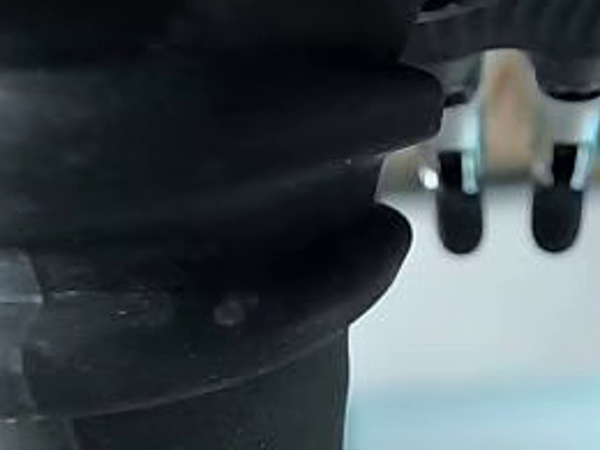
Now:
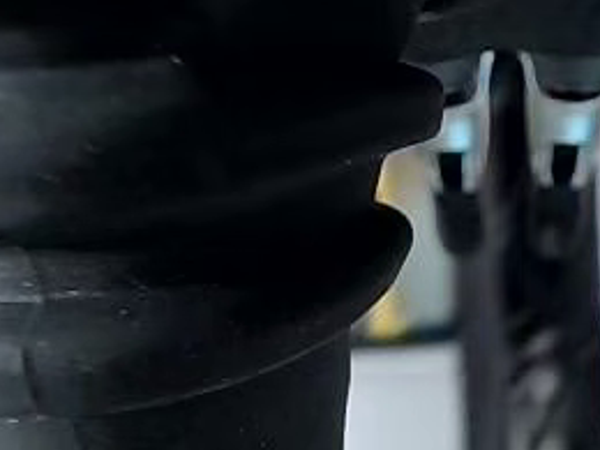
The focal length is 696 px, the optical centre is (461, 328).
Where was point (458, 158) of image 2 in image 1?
on the gripper
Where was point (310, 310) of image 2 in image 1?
on the gripper
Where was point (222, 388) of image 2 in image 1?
on the gripper
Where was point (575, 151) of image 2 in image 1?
on the gripper
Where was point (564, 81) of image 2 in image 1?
on the gripper
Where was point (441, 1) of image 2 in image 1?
on the gripper
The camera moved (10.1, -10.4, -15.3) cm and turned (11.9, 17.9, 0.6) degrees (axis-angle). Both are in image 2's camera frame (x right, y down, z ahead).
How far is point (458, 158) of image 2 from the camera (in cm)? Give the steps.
Match in image 1: it moves with the camera, so can't triangulate
Depth by eye ≈ 15.6 cm
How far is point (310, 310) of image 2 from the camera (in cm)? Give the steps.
Match in image 1: it moves with the camera, so can't triangulate
Depth by eye ≈ 6.5 cm
